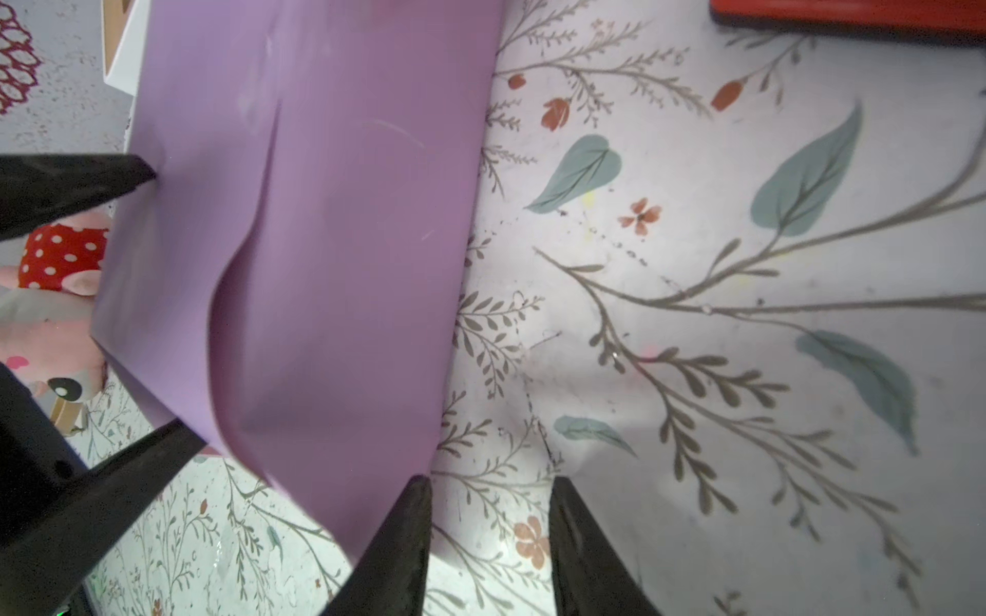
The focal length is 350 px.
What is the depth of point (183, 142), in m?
0.110
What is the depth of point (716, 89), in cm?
10.0
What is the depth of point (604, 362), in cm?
10.8
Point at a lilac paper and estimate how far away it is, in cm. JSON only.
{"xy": [275, 315], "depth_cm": 8.3}
